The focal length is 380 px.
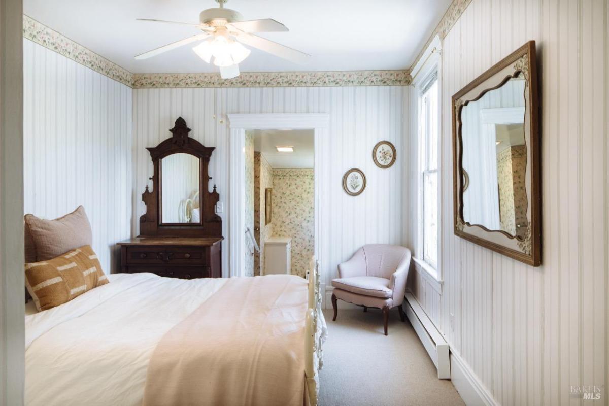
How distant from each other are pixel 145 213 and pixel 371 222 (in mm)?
2545

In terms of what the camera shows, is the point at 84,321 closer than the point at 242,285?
Yes

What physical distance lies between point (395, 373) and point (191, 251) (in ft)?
7.20

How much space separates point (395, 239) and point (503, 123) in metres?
2.54

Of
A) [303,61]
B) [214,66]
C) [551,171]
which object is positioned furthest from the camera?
[214,66]

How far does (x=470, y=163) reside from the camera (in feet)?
7.41

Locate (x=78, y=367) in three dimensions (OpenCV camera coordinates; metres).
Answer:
(-1.01, 0.73, 1.69)

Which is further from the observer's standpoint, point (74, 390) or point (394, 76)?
point (394, 76)

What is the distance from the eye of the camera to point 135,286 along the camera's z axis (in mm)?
2736

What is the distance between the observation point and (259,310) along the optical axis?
7.34 feet

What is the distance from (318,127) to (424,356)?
2.51m

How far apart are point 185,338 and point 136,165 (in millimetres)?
3032

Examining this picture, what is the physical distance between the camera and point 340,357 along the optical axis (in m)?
3.05

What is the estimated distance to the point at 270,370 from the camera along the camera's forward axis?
1.69m

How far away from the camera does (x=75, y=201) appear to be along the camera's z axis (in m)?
3.36

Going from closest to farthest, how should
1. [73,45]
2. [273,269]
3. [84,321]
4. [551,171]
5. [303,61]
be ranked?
[551,171] < [84,321] < [303,61] < [73,45] < [273,269]

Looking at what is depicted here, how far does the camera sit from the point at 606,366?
117cm

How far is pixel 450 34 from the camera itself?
2740 millimetres

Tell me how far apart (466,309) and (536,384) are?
2.87 feet

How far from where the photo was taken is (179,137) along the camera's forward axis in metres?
4.21

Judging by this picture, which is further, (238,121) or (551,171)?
(238,121)

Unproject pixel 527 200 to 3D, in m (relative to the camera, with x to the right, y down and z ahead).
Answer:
(0.95, -0.01, 1.61)

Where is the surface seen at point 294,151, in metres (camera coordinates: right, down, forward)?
(-0.18, -0.87, 6.45)
